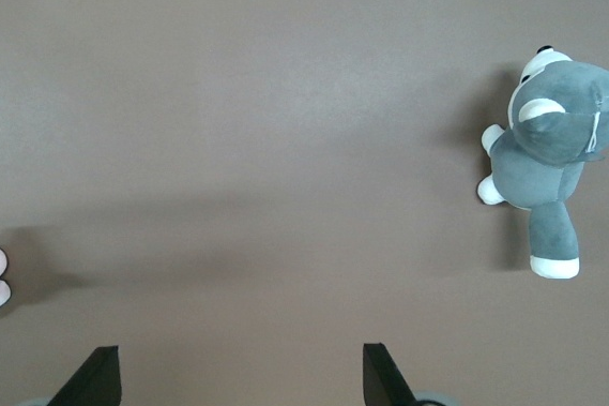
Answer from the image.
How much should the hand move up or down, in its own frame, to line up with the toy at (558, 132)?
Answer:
up 10.0cm
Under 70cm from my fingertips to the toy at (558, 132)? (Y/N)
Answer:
Y
